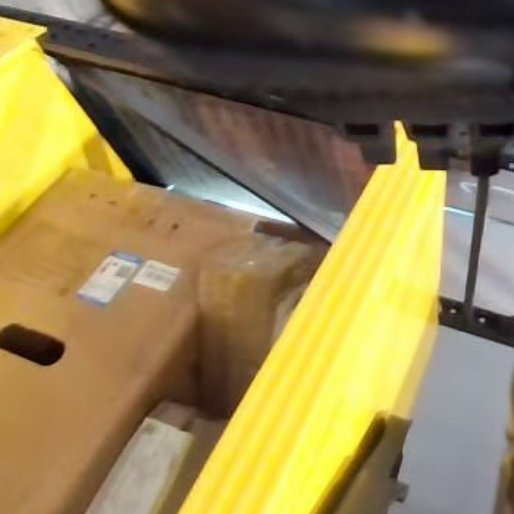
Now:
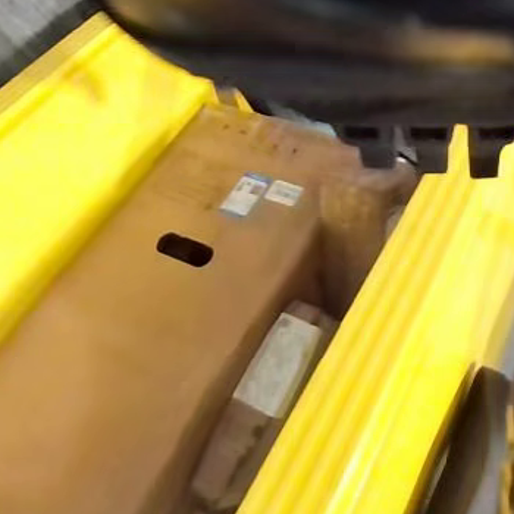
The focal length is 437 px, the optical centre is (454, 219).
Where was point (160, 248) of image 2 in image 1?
[0, 343]
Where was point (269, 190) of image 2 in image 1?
[139, 272]
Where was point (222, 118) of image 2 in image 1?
[90, 185]
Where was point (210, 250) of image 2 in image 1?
[62, 345]
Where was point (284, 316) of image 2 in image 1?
[148, 421]
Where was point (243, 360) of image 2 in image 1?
[95, 477]
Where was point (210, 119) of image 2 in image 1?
[75, 186]
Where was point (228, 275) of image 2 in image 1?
[82, 374]
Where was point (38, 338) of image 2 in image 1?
out of view
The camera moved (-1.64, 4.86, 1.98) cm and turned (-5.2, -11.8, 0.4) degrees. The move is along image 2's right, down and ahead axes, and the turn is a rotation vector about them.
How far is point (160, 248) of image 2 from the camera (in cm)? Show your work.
In image 1: (0, 343)
Lens distortion: small
With the camera's turn undone = (0, 343) rotated by (5.2, 11.8, -0.4) degrees = (163, 287)
Disparity in y = 287 - 248 = 39 px
Pixels from centre = 287 - 219 = 68 px
Depth = (focal length * move down - pixels from centre * move ahead) / disparity = (437 * 4.86 - 68 * 1.98) / 39 = (2123.82 - 134.64) / 39 = 1989.18 / 39 = 51.0 cm
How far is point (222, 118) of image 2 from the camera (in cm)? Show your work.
In image 1: (90, 185)
Lens distortion: small
With the camera's turn undone = (90, 185) rotated by (5.2, 11.8, -0.4) degrees = (219, 154)
Disparity in y = 154 - 118 = 36 px
Pixels from centre = 154 - 219 = -65 px
Depth = (focal length * move down - pixels from centre * move ahead) / disparity = (437 * 4.86 - (-65) * 1.98) / 36 = (2123.82 - (-128.7)) / 36 = 2252.52 / 36 = 62.6 cm
